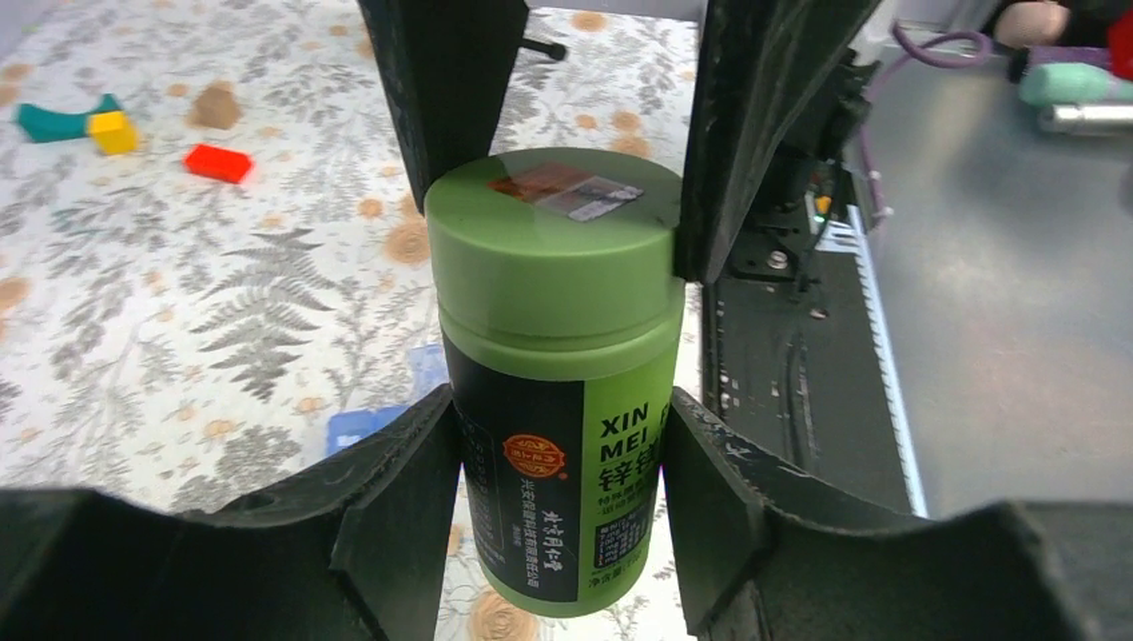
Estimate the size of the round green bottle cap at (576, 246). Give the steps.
Physical span ≈ 4.0 cm
Opposite edges: (432, 248), (673, 245)
Span in pixels = √((673 − 432)² + (248 − 245)²) = 241 px
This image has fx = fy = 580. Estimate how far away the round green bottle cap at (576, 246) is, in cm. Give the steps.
Distance from the camera = focal length × physical span ÷ span in pixels = 580 × 4.0 ÷ 241 = 9.6 cm
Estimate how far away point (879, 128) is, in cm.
57.0
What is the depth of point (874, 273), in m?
0.472
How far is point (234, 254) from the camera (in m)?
0.458
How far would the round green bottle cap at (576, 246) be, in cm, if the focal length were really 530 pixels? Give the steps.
Distance from the camera = focal length × physical span ÷ span in pixels = 530 × 4.0 ÷ 241 = 8.8 cm
